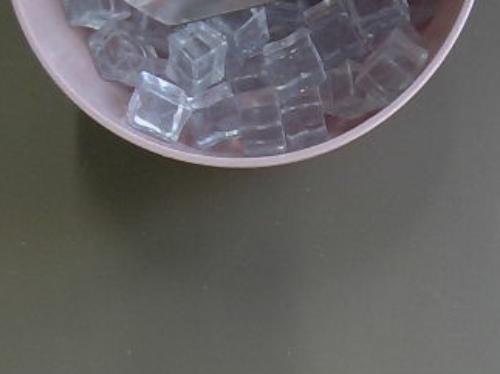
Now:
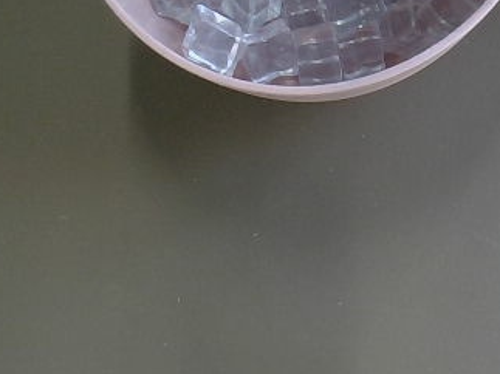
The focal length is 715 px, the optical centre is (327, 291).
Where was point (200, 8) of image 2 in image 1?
[143, 75]
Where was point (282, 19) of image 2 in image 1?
[226, 83]
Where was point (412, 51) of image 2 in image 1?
[352, 115]
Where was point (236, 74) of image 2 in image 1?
[181, 138]
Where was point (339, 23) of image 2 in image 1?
[281, 88]
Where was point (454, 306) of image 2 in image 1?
[400, 355]
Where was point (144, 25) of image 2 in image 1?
[88, 94]
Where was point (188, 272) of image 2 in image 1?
[138, 326]
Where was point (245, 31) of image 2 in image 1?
[189, 96]
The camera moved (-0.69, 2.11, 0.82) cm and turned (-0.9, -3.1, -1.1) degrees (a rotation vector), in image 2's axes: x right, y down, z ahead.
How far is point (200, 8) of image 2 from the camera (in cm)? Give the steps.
Same point in image 1: (143, 75)
Lens distortion: small
Corrected for the turn = (143, 75) rotated by (0.9, 3.1, 1.1) degrees = (187, 62)
Shift in y = 62 - 8 = 54 px
Pixels from centre = 62 - 291 = -229 px
Depth = (focal length * move down - pixels from centre * move ahead) / shift = (715 * 2.11 - (-229) * 0.82) / 54 = (1508.65 - (-187.78)) / 54 = 1696.43 / 54 = 31.4 cm
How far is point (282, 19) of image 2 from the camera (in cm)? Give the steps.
Same point in image 1: (226, 83)
Lens distortion: small
Corrected for the turn = (226, 83) rotated by (0.9, 3.1, 1.1) degrees = (269, 71)
Shift in y = 71 - 19 = 52 px
Pixels from centre = 71 - 291 = -220 px
Depth = (focal length * move down - pixels from centre * move ahead) / shift = (715 * 2.11 - (-220) * 0.82) / 52 = (1508.65 - (-180.4)) / 52 = 1689.05 / 52 = 32.5 cm
